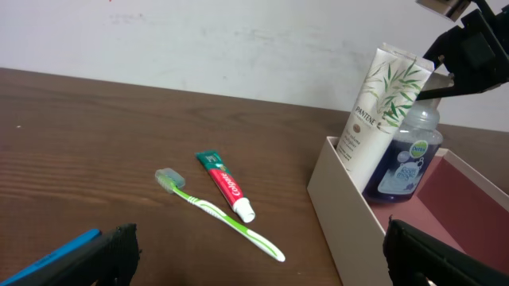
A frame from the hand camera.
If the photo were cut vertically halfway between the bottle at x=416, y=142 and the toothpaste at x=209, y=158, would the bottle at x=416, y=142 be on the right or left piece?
Right.
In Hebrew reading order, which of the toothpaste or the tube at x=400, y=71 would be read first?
The tube.
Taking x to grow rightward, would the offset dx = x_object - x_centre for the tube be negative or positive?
Positive.
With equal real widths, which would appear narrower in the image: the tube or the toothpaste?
The toothpaste.
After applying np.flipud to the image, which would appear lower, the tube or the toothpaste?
The tube.
